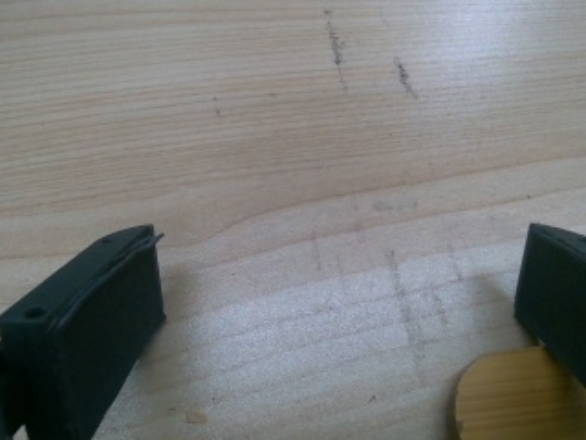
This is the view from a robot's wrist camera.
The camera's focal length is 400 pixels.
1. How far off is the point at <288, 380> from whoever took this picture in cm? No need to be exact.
9 cm.
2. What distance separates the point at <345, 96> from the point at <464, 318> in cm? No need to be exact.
8 cm.
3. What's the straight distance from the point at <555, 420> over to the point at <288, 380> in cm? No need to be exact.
5 cm.
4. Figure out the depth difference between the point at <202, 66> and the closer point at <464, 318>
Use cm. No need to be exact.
4 cm.
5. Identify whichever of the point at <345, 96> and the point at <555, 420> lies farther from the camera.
The point at <345, 96>.
